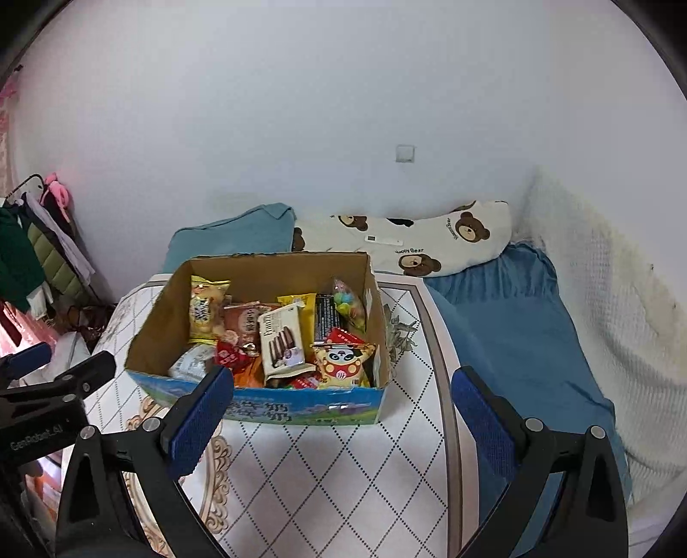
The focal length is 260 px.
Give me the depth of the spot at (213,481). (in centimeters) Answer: I'd estimate 26.1cm.
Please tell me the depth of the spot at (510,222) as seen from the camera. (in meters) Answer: It's about 1.031m away.
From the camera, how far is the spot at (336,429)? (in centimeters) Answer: That's 32.0cm.
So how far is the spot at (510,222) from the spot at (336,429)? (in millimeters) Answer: 1163mm or so.
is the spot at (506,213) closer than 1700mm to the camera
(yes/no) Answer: Yes.
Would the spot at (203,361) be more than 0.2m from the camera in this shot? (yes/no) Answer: Yes.
